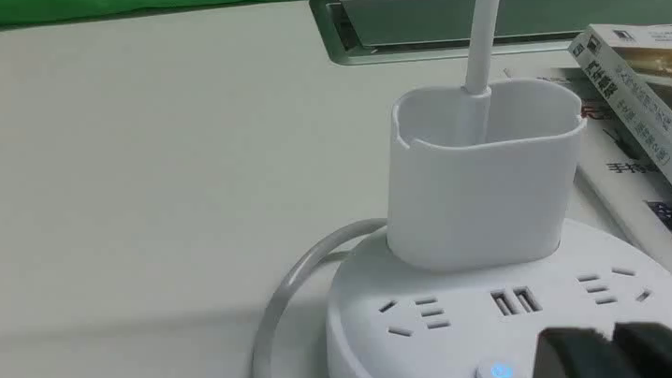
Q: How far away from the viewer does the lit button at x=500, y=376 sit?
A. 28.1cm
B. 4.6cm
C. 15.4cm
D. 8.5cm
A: A
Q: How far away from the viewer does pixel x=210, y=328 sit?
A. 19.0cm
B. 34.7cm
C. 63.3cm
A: B
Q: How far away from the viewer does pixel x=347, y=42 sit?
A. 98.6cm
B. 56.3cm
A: B
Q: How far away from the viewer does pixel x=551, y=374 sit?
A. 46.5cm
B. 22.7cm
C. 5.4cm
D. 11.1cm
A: D
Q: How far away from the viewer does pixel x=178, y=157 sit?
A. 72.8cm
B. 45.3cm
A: B
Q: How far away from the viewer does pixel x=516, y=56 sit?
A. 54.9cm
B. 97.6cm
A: A
